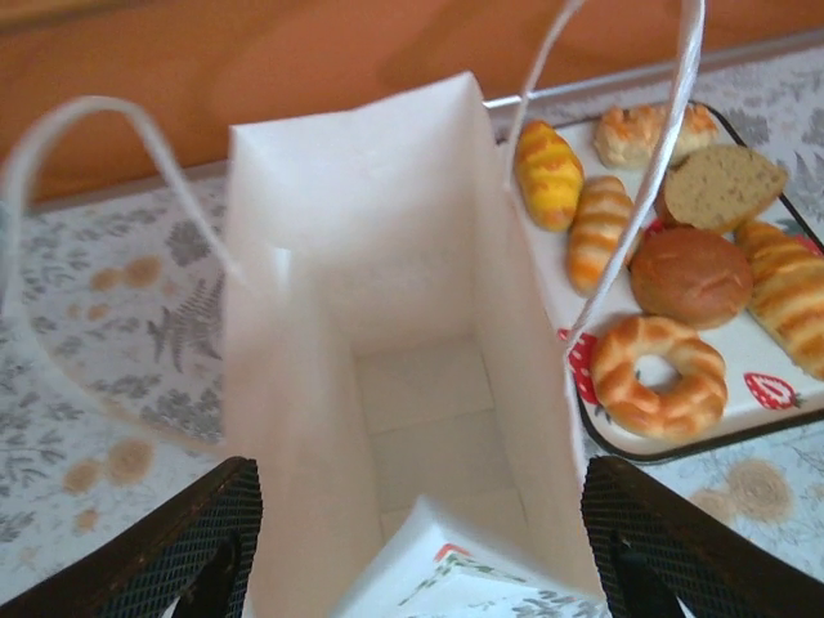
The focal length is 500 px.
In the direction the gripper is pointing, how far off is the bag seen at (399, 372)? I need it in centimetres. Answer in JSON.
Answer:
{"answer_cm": 30.1}
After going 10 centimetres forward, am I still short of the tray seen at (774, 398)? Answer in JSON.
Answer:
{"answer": true}
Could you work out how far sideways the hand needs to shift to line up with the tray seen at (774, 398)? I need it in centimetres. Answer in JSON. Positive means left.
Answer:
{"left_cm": -28.7}
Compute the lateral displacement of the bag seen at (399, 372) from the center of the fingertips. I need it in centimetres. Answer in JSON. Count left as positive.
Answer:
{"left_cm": 1.6}
